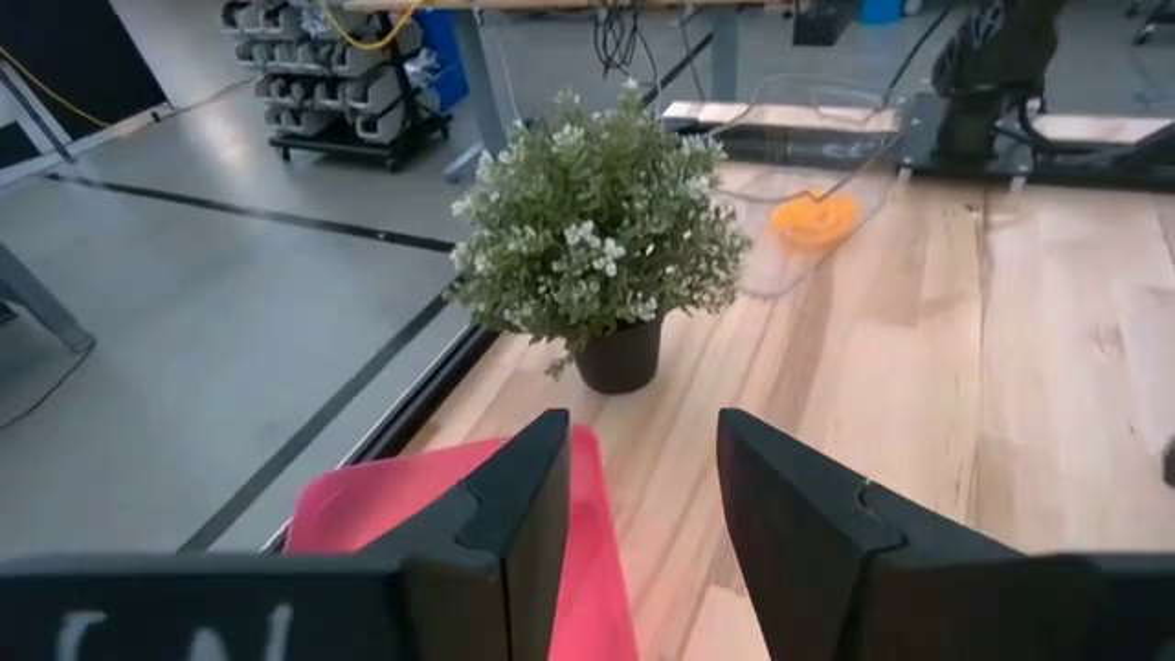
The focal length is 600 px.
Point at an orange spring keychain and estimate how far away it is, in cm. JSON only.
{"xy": [814, 221], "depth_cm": 63.2}
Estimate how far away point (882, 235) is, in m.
0.609
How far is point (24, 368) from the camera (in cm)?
216.3
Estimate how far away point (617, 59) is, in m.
2.117
